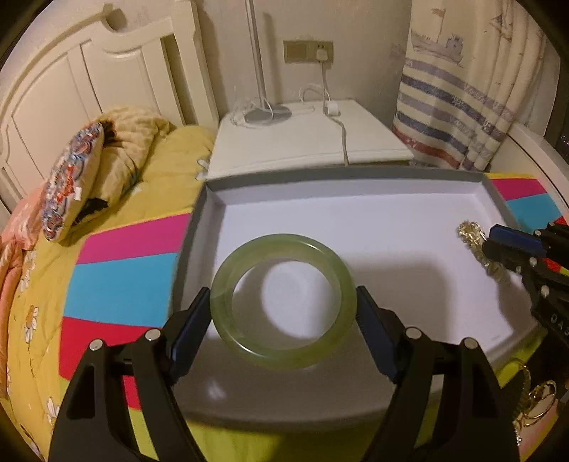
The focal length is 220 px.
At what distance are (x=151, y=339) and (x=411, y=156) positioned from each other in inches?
24.49

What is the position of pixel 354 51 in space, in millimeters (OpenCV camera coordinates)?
(253, -659, 555)

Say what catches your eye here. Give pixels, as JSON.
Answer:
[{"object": "grey tray", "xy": [496, 193]}, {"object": "green jade bangle", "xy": [282, 302]}]

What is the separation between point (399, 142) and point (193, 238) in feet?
1.929

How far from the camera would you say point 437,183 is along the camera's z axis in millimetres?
172

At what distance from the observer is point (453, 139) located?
0.460m

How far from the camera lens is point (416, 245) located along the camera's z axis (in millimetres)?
156

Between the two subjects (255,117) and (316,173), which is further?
(255,117)

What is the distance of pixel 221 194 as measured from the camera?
18.1 cm

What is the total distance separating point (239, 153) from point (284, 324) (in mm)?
481

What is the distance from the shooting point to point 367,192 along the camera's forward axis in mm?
184

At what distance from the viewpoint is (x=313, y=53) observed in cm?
56.6

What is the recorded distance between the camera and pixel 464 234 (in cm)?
15.2

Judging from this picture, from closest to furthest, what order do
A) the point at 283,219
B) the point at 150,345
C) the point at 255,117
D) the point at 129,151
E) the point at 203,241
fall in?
the point at 150,345 < the point at 203,241 < the point at 283,219 < the point at 129,151 < the point at 255,117

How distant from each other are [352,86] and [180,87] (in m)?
0.628

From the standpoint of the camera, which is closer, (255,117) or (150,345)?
(150,345)

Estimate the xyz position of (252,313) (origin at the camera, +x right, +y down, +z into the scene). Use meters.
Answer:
(-0.021, 0.053, 0.137)

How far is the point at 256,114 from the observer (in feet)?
2.063
